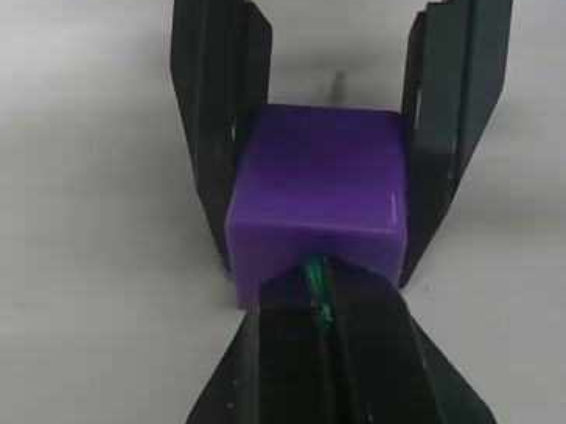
**Question:** What is the depth value of the surface at <226, 283>? A rough figure will do. Don't use digits.
**Answer:** One hundred nineteen millimetres

**Question:** Which lies at a shorter distance from the camera: the surface at <230, 239> or the surface at <450, 274>?
**Answer:** The surface at <230, 239>

**Question:** how far between the surface at <33, 171> and the surface at <230, 239>
A rough figure will do. Don't use digits.
**Answer:** Sixty-six millimetres

**Question:** distance from camera to the surface at <114, 319>? A rough figure will do. Don't use digits.
**Answer:** One hundred fourteen millimetres

**Question:** Please compare the surface at <521, 284> and the surface at <234, 233> and say which is nearer to the camera.
**Answer:** The surface at <234, 233>

